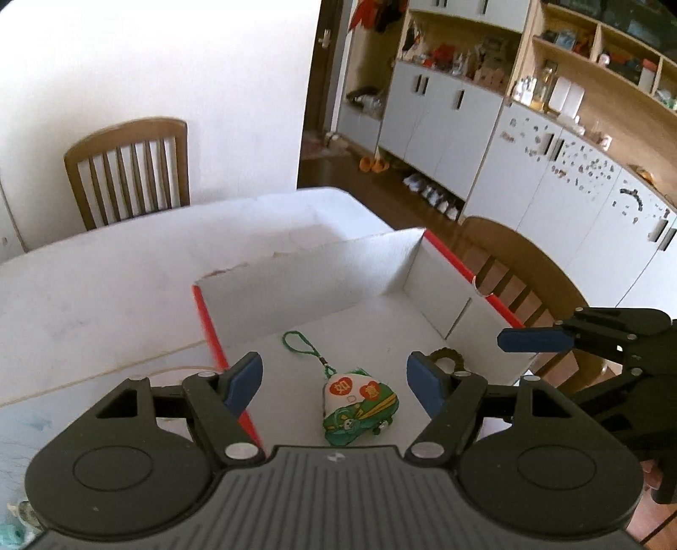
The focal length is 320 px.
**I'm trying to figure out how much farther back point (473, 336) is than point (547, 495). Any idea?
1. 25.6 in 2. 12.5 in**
2

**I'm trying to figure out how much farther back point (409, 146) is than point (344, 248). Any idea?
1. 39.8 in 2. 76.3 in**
2

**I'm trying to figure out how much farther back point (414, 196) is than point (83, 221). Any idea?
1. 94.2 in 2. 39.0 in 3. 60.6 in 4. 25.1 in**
3

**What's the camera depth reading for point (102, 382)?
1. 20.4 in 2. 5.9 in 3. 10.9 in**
3

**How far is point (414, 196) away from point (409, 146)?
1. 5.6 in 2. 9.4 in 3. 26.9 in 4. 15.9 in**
4

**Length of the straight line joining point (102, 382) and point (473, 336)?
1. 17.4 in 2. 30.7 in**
1

